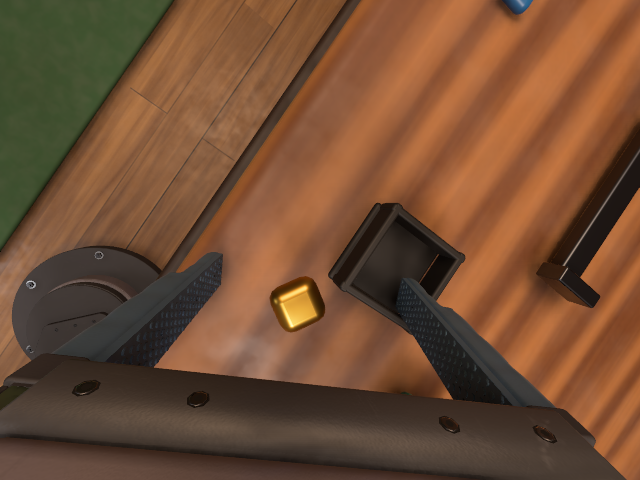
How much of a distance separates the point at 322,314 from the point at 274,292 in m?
0.032

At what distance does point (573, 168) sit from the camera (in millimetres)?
262

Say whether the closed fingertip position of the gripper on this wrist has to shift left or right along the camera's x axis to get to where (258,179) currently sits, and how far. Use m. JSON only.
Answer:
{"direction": "left", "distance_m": 0.039}

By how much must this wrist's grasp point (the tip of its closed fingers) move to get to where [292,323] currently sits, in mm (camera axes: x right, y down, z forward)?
(-10, 19, -41)

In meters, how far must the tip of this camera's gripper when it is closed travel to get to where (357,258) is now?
0.039

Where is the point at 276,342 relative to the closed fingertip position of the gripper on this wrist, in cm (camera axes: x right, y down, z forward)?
(-2.8, 5.1, 1.7)

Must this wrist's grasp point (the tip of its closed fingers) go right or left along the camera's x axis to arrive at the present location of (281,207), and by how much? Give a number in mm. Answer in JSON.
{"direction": "left", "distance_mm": 23}

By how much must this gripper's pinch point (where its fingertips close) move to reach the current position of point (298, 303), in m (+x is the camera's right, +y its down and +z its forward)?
(-0.007, 0.007, -0.042)

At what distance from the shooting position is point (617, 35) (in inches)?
9.98

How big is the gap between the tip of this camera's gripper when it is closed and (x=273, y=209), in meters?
0.060

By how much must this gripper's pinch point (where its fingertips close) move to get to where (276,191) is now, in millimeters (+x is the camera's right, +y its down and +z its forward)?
(-26, -65, 2)

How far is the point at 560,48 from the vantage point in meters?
0.243

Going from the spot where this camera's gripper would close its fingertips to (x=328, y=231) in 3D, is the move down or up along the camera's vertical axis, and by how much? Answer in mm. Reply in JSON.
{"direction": "up", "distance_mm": 36}

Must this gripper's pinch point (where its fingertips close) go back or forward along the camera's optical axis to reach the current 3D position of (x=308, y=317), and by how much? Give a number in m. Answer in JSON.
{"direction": "back", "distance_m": 0.040}

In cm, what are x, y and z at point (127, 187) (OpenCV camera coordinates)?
(-65.4, -17.8, 96.2)

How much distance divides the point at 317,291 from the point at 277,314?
0.027m

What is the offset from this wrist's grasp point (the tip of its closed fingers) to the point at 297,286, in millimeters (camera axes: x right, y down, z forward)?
(-7, -3, -41)

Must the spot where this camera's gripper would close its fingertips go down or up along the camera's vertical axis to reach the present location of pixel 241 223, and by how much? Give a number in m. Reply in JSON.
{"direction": "up", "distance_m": 0.042}

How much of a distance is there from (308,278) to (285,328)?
0.032m

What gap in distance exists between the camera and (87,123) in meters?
0.899
